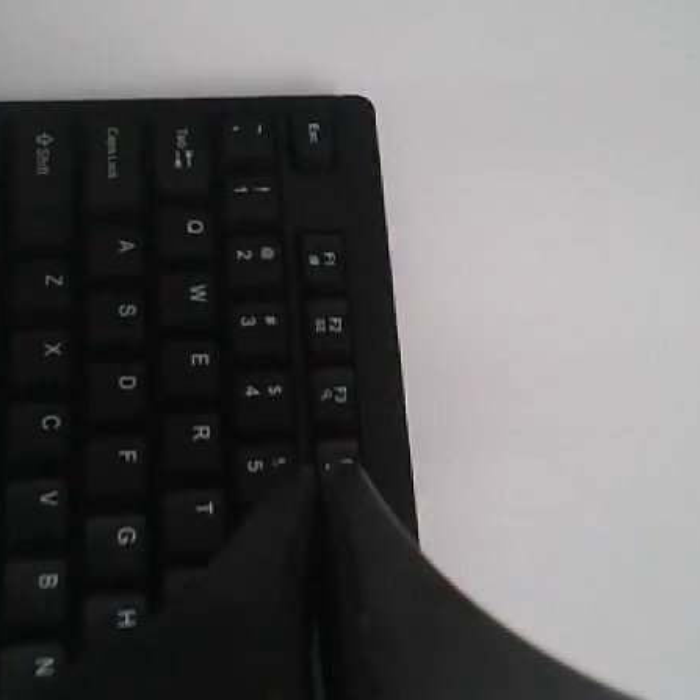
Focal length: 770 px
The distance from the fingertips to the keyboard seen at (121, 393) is 4.0 inches.
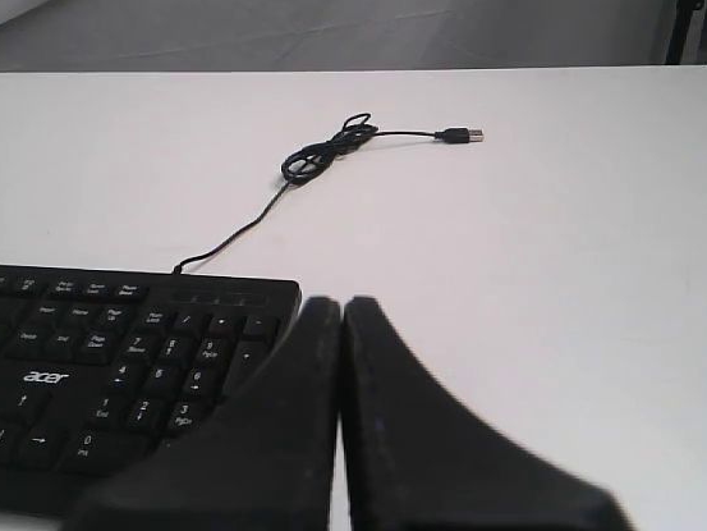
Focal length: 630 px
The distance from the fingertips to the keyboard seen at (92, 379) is 8.6 inches.
